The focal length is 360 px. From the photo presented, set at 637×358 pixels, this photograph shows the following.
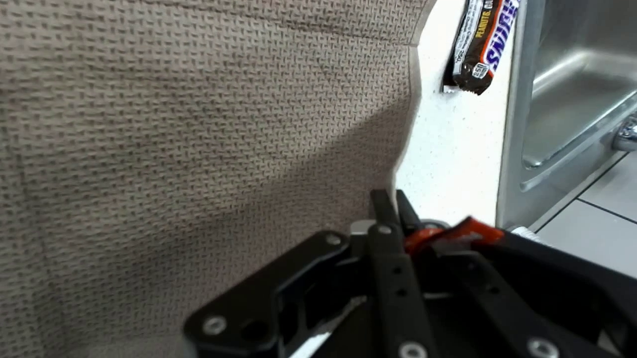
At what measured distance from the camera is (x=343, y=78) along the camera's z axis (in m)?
0.24

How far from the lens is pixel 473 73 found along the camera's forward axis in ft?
0.90

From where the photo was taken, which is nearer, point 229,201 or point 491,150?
point 229,201

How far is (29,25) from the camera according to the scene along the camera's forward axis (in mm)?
143

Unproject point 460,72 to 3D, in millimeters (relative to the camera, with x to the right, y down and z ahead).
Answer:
(106, -79, 279)

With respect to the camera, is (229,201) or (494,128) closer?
(229,201)

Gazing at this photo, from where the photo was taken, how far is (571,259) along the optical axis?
0.11m

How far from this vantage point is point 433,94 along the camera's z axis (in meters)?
0.30

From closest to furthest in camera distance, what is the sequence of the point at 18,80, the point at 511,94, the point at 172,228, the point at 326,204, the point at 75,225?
1. the point at 18,80
2. the point at 75,225
3. the point at 172,228
4. the point at 326,204
5. the point at 511,94

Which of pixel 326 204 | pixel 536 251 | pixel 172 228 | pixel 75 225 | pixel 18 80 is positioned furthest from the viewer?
pixel 326 204

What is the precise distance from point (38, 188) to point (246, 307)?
13.4 cm

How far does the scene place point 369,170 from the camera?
0.28 meters

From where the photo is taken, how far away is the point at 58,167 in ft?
0.54

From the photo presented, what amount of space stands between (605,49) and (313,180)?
59.8 cm

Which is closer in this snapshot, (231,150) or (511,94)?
(231,150)

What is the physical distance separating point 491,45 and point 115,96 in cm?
24.9

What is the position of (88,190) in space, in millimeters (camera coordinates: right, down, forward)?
(-113, 7, 176)

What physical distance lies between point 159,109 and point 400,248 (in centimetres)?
13.7

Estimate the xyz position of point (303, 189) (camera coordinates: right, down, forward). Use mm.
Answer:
(-13, 10, 250)

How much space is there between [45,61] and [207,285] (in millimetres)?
150

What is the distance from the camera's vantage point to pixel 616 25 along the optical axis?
557 mm

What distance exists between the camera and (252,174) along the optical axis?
22.4 centimetres

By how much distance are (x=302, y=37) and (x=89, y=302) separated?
189 millimetres
